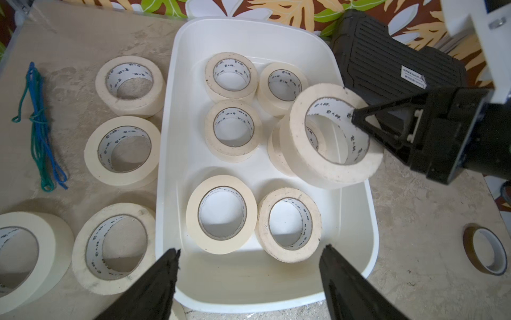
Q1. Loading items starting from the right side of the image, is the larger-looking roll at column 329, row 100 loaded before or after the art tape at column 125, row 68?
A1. before

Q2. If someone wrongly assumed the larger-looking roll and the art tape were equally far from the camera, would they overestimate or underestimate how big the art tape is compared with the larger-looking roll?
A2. underestimate

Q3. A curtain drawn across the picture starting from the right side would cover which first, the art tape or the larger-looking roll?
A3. the larger-looking roll

